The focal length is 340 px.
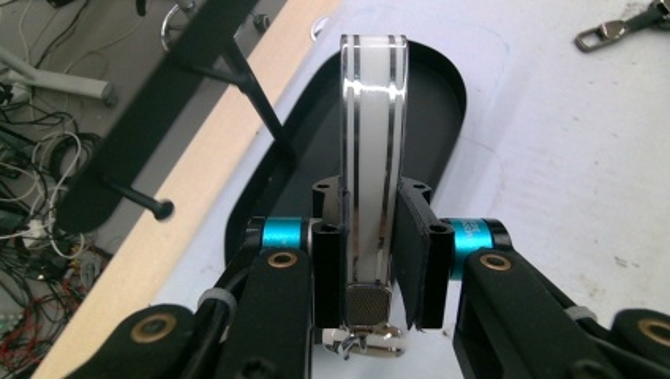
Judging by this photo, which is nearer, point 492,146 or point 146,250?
point 492,146

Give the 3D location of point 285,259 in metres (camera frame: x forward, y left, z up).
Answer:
(0.073, 0.011, -0.015)

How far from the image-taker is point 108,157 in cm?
15.0

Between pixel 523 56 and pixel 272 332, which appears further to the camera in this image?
pixel 523 56

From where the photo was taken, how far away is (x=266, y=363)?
0.047 metres

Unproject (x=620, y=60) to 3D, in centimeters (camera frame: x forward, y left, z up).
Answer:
(32.1, -26.8, 12.2)

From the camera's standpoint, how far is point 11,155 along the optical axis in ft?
4.139

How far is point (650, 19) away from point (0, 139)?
5.717 feet

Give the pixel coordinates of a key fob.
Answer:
(372,158)

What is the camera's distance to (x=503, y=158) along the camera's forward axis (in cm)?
30.9

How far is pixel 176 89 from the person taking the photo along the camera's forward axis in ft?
0.546

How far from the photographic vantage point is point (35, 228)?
1173 millimetres

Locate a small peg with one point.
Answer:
(161,209)

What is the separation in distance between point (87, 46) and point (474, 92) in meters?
1.755

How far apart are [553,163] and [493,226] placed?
26.5 centimetres

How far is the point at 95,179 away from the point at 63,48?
1.858 meters

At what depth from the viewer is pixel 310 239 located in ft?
0.277

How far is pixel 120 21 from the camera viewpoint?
58.93 inches

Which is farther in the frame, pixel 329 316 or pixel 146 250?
pixel 146 250
